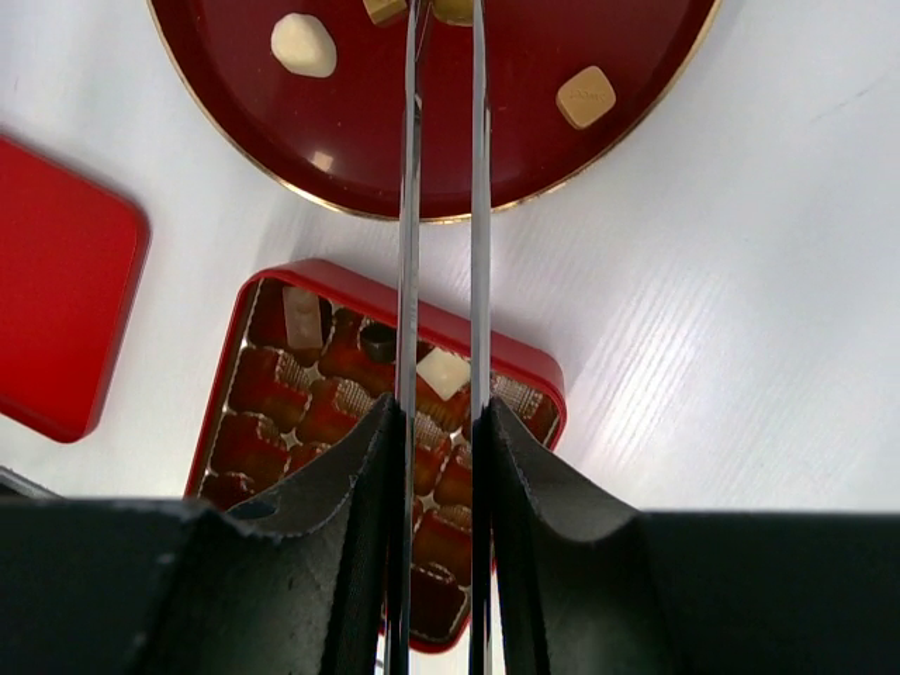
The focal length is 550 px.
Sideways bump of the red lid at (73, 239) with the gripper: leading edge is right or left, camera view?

Left.

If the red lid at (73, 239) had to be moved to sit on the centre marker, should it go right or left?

Right.

